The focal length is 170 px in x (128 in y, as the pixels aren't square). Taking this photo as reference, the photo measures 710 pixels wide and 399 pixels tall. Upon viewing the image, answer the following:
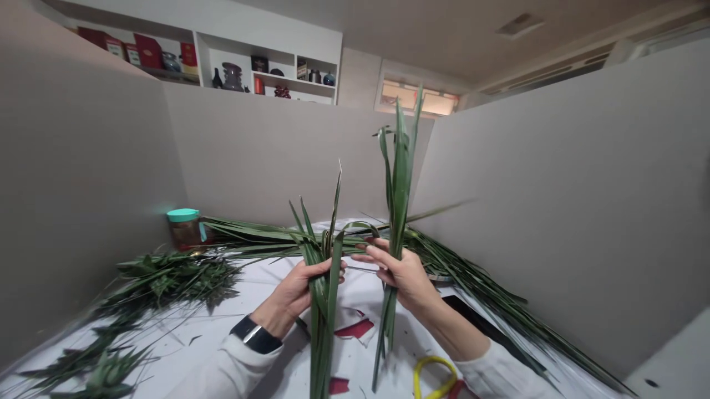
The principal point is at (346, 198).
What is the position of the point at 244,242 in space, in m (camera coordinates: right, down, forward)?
(-0.339, 0.193, 0.582)

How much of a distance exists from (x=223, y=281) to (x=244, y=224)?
0.807 feet

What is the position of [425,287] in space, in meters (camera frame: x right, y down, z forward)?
(0.100, 0.147, 0.220)

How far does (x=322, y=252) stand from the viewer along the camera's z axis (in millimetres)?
315

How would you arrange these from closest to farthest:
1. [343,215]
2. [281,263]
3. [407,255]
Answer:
[407,255]
[281,263]
[343,215]

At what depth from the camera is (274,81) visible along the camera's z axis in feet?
5.587

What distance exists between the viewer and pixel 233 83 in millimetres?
1618

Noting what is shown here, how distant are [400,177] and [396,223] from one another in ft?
0.359

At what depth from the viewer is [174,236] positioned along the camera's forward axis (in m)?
0.497

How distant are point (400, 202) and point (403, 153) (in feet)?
0.406

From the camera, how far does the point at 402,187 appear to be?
0.306m

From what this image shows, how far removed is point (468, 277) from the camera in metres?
0.433

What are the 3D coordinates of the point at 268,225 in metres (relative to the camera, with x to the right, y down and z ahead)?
(-0.273, 0.125, 0.616)

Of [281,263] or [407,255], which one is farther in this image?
[281,263]

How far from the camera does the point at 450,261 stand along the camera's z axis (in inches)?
18.96

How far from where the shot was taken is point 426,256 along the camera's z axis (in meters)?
0.502

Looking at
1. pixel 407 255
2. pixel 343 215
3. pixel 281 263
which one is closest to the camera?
pixel 407 255

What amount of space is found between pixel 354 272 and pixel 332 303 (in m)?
0.247

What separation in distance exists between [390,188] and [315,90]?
2086 mm

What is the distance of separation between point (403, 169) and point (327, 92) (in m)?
2.082

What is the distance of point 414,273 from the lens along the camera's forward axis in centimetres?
23.3
